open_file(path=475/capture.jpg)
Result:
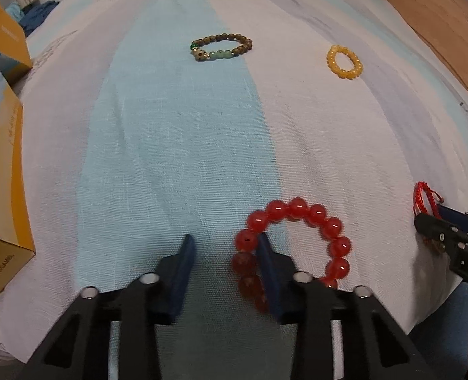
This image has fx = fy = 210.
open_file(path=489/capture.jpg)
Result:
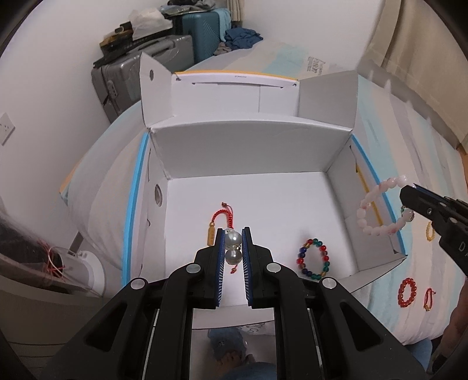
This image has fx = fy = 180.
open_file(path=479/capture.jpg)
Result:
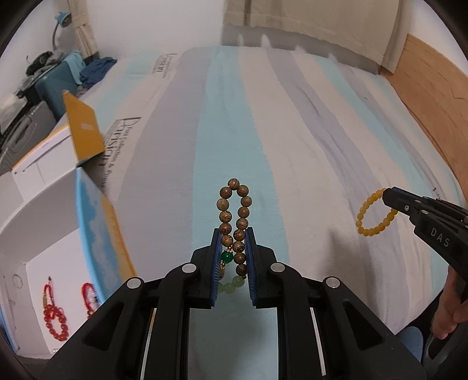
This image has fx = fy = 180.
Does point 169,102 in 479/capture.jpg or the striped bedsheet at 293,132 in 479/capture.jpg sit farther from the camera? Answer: Point 169,102 in 479/capture.jpg is further away.
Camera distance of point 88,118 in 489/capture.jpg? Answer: It's 56.9 cm away.
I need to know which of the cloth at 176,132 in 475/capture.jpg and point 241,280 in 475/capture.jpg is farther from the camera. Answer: The cloth at 176,132 in 475/capture.jpg is farther.
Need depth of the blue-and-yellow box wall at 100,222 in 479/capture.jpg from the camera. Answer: The blue-and-yellow box wall at 100,222 in 479/capture.jpg sits about 18.6 cm away.
